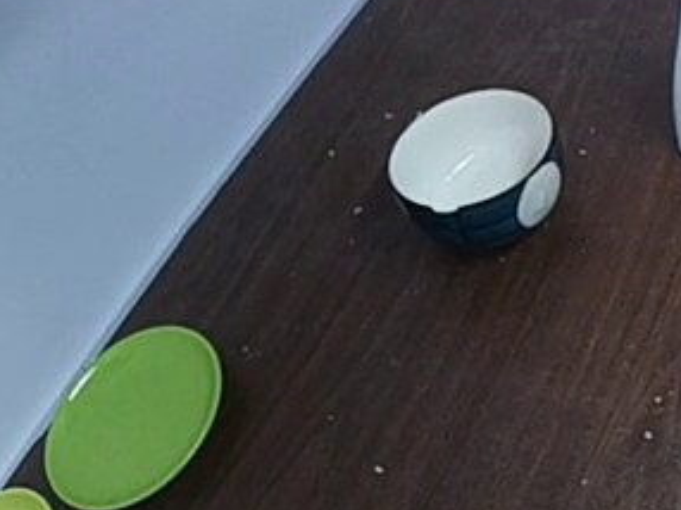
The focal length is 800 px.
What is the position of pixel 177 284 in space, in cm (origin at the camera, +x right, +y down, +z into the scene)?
(-13.3, 2.4, 64.4)

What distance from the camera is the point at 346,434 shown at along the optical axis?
0.469 metres

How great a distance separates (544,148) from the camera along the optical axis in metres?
0.472

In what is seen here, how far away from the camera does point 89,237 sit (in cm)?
64.7

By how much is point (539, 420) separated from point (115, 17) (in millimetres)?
472

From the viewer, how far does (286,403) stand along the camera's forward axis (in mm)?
506

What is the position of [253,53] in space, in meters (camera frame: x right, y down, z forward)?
(-0.083, -0.197, 0.766)

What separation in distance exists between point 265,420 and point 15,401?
236mm

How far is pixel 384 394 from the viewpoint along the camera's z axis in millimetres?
479

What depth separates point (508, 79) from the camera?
644 millimetres

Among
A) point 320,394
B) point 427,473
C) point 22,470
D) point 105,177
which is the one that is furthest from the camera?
point 105,177

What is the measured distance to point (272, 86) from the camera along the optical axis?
78.9 centimetres

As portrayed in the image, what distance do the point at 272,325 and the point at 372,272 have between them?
0.261 feet

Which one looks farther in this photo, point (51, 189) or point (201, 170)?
point (201, 170)

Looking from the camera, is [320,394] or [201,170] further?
[201,170]

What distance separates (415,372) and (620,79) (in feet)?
0.946

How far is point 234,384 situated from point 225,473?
0.069m

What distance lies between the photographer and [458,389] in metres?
0.458

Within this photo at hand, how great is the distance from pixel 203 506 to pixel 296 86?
0.448m

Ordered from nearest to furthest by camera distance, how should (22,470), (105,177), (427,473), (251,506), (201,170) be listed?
1. (427,473)
2. (251,506)
3. (22,470)
4. (105,177)
5. (201,170)

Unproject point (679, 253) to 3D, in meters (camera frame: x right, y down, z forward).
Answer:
(0.204, -0.004, 0.454)

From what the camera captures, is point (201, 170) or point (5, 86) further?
point (201, 170)

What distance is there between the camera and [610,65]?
600 millimetres
